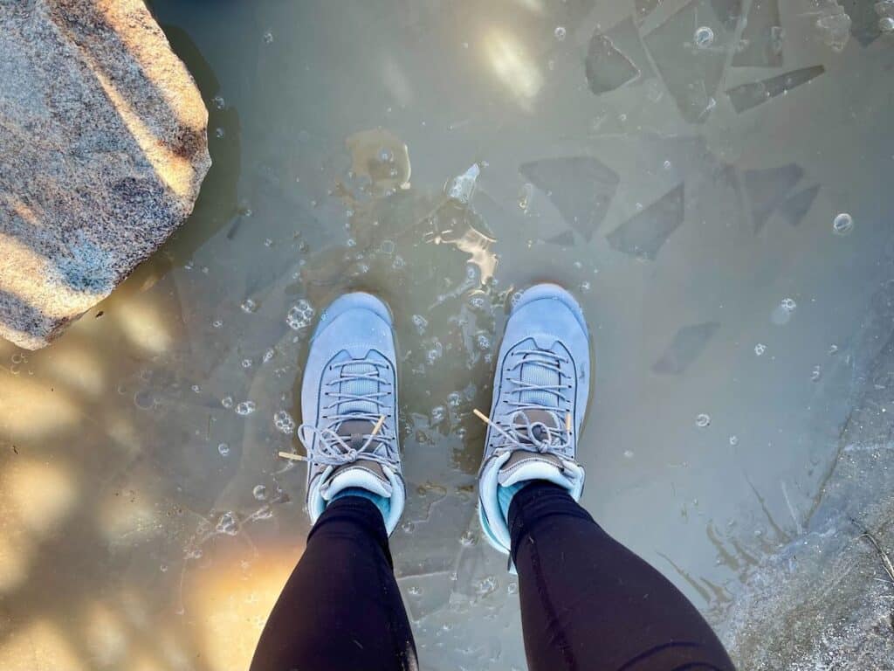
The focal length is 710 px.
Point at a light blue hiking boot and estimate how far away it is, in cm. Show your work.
Location: (534, 405)
Edge pixels: (505, 553), (559, 287)
Apparent size = √((559 - 505)² + (553 - 287)²) = 271 px
Actual size ≈ 27.5 cm
Depth = focal length × actual size / apparent size = 710 × 27.5 / 271 = 72.0 cm
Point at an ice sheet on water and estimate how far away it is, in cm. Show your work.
Location: (771, 87)
Edge pixels: (731, 102), (824, 68)
Apparent size = √((824 - 731)² + (102 - 68)²) = 99 px
Actual size ≈ 9.9 cm
Depth = focal length × actual size / apparent size = 710 × 9.9 / 99 = 71.0 cm
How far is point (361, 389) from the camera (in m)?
0.720
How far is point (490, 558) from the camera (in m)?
0.764
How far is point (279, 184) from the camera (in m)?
0.695
